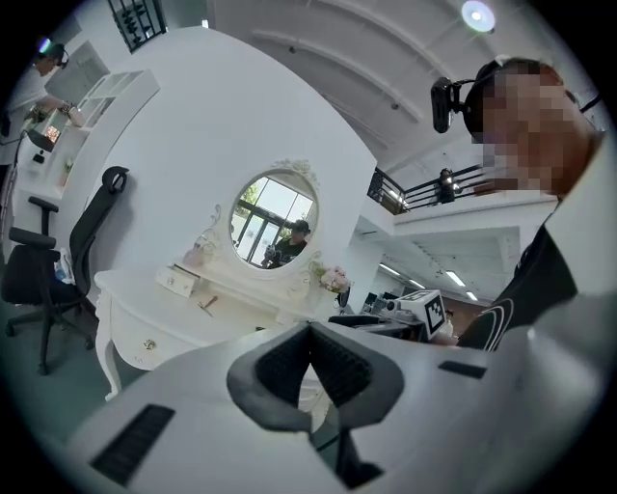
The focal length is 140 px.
Query: Estimate the distance from the camera to the surface at (424, 300). In cm, please. Just the number.
Result: 19.4
Query: whats closer to the camera the surface at (183, 301) or the surface at (336, 244)
Result: surface at (183, 301)
Query: Tell me the distance from the camera to the surface at (433, 170). In cm, please. Just the number.
Result: 324.6
Query: So how far away from us is the surface at (314, 237) in this picture (cm)? Just the number.
Result: 80.9
